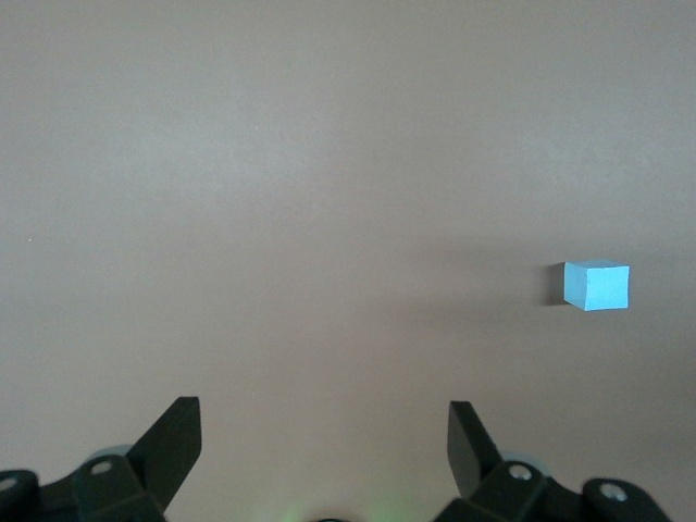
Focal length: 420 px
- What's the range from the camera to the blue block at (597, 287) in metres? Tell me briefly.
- Around 0.571 m.
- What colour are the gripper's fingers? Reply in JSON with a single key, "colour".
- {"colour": "black"}
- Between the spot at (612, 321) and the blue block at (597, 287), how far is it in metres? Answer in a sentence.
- My estimate is 0.115 m.
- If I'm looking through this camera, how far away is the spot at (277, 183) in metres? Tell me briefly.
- Close to 0.620 m.
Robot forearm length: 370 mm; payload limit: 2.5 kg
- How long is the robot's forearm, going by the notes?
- The robot's forearm is 370 mm long.
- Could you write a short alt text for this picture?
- A light blue block sits on a plain greyish surface, with two black gripper fingers at the bottom of the view.
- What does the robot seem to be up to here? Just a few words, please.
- Probably reaching for a small block
